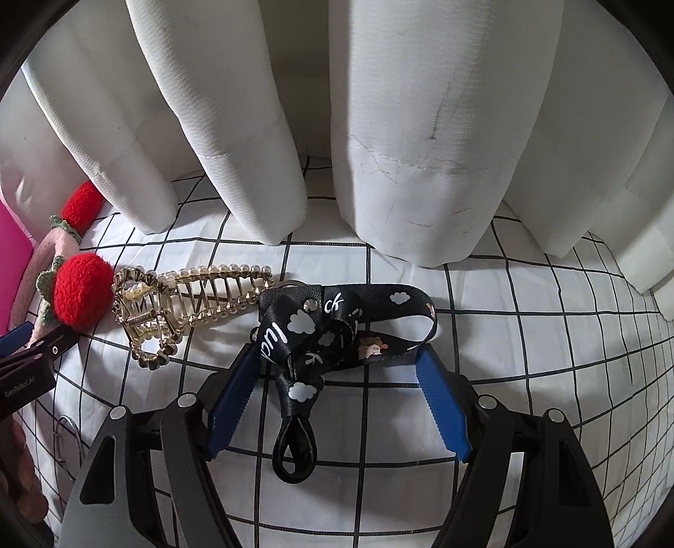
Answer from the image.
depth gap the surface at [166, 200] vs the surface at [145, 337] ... 55 mm
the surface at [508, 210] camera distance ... 167 mm
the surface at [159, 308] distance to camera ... 90 mm
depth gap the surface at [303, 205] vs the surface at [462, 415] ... 82 mm
